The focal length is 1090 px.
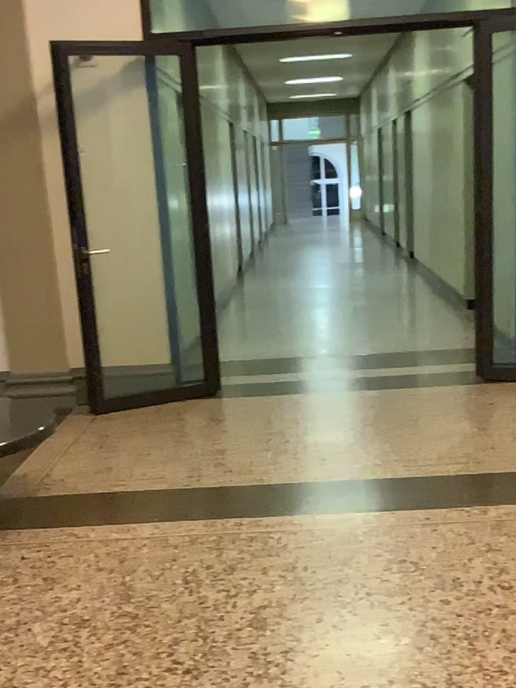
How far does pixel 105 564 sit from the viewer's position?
4214 millimetres

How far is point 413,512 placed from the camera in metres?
4.57

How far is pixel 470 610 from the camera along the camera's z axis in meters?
3.56

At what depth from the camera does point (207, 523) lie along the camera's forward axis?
4629mm

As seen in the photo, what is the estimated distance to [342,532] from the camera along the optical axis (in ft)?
14.4
